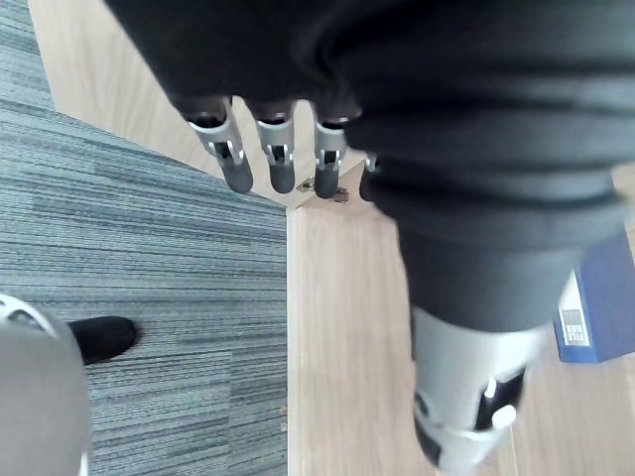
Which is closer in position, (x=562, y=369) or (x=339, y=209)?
(x=562, y=369)

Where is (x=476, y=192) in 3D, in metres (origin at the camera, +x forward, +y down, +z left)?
(0.044, -0.008, -0.022)

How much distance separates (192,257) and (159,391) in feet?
0.777

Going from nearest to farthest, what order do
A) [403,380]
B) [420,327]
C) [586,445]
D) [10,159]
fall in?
[420,327] → [586,445] → [10,159] → [403,380]

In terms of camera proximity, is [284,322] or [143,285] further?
[284,322]

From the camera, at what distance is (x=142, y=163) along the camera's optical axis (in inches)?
22.33

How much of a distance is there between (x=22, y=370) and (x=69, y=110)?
0.438 m

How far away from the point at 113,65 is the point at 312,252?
1.405 ft

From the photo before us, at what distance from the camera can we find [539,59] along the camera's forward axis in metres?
0.033

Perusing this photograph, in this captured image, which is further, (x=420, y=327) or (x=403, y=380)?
(x=403, y=380)

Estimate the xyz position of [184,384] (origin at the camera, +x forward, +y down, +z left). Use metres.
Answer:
(0.528, 0.246, 0.248)

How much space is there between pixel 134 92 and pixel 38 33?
0.099m

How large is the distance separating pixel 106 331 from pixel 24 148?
32.3 cm

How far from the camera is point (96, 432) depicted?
1.485 ft

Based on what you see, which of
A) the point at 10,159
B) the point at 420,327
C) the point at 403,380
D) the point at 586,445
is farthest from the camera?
the point at 403,380

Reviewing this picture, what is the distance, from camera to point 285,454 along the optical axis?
23.54 inches

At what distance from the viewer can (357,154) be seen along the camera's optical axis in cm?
43.7

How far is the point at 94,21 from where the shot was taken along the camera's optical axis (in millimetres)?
289

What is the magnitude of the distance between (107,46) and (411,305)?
41.7cm

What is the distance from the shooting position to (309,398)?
0.578 meters

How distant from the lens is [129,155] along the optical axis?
21.96 inches

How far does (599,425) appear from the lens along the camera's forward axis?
37.8cm

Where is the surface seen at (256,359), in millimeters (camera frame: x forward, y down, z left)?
(607, 232, 139)
